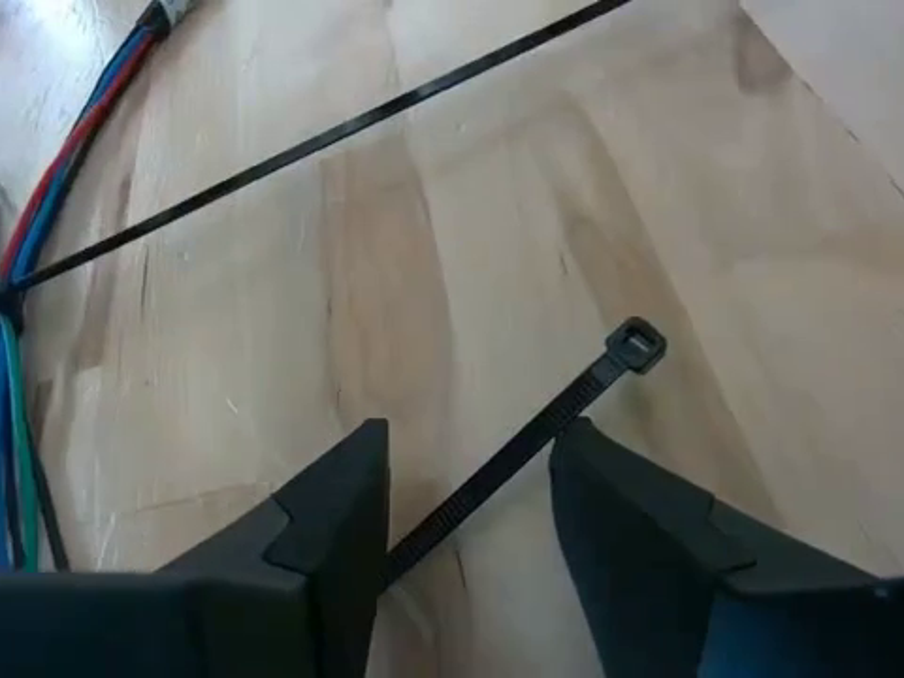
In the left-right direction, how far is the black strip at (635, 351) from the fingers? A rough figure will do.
0.03 m to the right to line up with the black strip at (635, 351).
